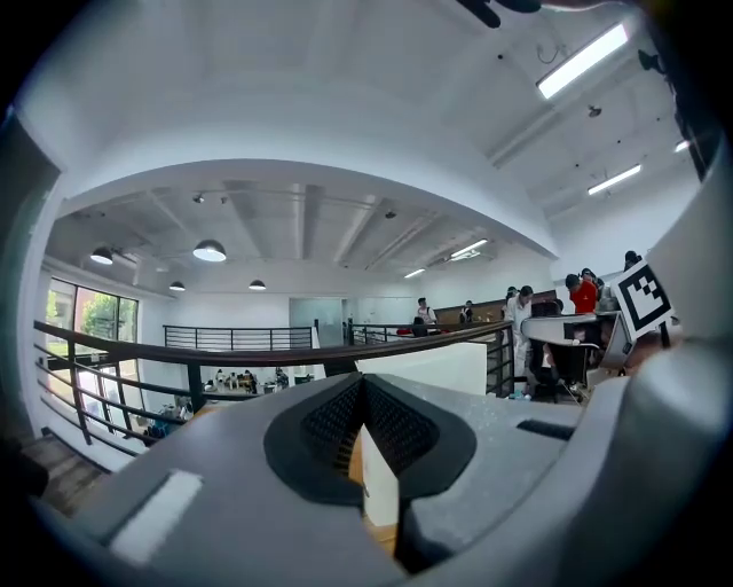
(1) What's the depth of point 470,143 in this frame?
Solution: 1983 millimeters
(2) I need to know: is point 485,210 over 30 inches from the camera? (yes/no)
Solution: yes
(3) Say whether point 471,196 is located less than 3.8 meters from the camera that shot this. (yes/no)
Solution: yes
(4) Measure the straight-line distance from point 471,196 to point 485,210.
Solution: 236 millimeters
